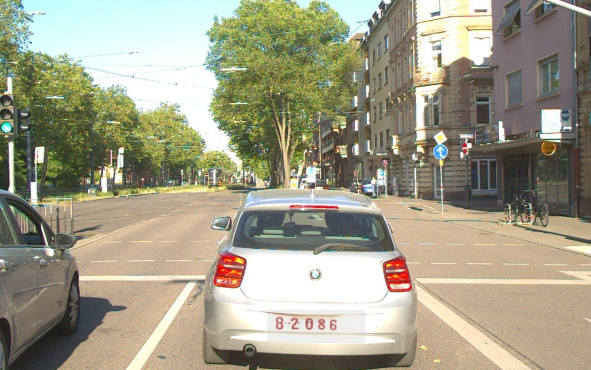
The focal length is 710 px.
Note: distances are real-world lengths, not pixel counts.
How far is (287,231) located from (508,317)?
353 centimetres

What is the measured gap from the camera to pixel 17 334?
485cm

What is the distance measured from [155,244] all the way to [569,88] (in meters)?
18.0

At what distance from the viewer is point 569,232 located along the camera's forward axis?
19590 mm

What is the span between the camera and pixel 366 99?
7805 centimetres

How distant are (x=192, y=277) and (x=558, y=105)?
21239mm

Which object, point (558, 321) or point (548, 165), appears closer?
point (558, 321)

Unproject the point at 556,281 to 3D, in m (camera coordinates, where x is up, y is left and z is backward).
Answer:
(-1.42, -4.02, -10.96)

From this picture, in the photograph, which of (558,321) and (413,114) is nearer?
(558,321)

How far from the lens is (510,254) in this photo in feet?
48.7

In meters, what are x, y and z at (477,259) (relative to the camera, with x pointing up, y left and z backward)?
(-1.38, -3.56, -13.93)

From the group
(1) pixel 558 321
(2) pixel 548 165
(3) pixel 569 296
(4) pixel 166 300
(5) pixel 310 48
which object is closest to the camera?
(1) pixel 558 321

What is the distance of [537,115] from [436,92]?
1947 cm

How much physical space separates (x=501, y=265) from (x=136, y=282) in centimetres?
659

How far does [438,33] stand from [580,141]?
25.7 meters

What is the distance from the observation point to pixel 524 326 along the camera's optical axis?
7630mm

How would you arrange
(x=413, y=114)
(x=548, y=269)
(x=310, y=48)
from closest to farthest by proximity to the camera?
1. (x=548, y=269)
2. (x=413, y=114)
3. (x=310, y=48)

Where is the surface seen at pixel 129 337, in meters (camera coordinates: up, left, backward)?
(-1.41, 1.61, -6.85)

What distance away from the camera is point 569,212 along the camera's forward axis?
26894 mm

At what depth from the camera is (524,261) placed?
535 inches

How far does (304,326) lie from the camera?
17.7 feet

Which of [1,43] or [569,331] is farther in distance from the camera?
[1,43]

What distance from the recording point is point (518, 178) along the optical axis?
32.7 meters
